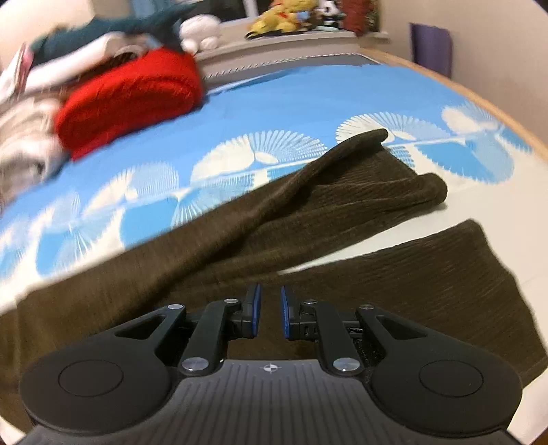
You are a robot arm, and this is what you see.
<question>From where this photo was taken, how far away is the folded red blanket seen at [130, 99]?
A: 446 mm B: 1473 mm C: 664 mm D: 989 mm</question>
<answer>C</answer>
<question>i need the depth for the spot at [336, 251]
A: 312 mm B: 123 mm C: 196 mm</question>
<answer>A</answer>
<question>Relative to the spot at [257, 277], how far back does the spot at [361, 110] sit?
A: 286 mm B: 186 mm</question>
<answer>A</answer>
<question>Measured from the camera, is the spot at [477, 191] farther than the spot at [485, 276]?
A: No B: Yes</question>
<answer>B</answer>
<question>Tell me how far into the scene the spot at [198, 397] sits, measured from the camera.
A: 75 mm B: 46 mm</question>
<answer>B</answer>
